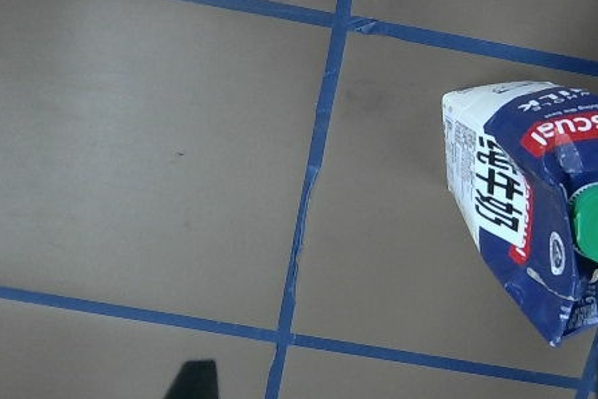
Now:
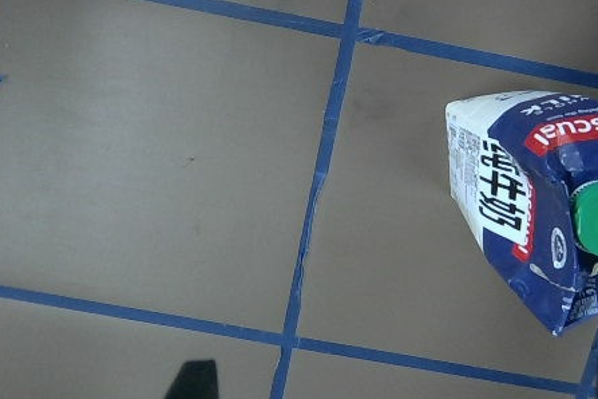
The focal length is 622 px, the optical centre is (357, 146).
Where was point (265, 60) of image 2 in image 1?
[254, 52]
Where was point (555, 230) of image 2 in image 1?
[554, 235]
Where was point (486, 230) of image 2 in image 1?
[482, 230]
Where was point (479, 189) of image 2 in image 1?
[475, 186]
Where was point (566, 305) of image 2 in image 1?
[564, 315]
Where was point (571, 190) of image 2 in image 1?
[570, 193]
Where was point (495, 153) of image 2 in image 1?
[491, 150]
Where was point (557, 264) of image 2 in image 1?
[555, 270]
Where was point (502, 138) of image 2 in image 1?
[498, 135]
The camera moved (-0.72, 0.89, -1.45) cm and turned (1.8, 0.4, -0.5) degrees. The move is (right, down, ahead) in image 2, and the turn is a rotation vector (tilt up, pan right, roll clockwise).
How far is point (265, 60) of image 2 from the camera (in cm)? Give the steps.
Same point in image 1: (254, 52)
Lens distortion: small
Without the rotation = (254, 52) rotated by (-1.8, -0.4, 0.5) degrees = (251, 71)
Parallax in x = 251 - 265 = -14 px
Pixels from centre = 251 - 357 = -106 px
Depth = (focal length * move right - pixels from centre * move ahead) / parallax = (622 * (-0.72) - (-106) * (-1.45)) / (-14) = (-447.84 - 153.7) / (-14) = -601.54 / (-14) = 43.0 cm
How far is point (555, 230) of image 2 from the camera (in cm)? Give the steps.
Same point in image 1: (554, 235)
Lens distortion: small
Without the rotation = (554, 235) rotated by (-1.8, -0.4, 0.5) degrees = (549, 257)
Parallax in y = 257 - 230 = 27 px
Pixels from centre = 257 - 146 = 111 px
Depth = (focal length * move down - pixels from centre * move ahead) / parallax = (622 * 0.89 - 111 * (-1.45)) / 27 = (553.58 - (-160.95)) / 27 = 714.53 / 27 = 26.5 cm
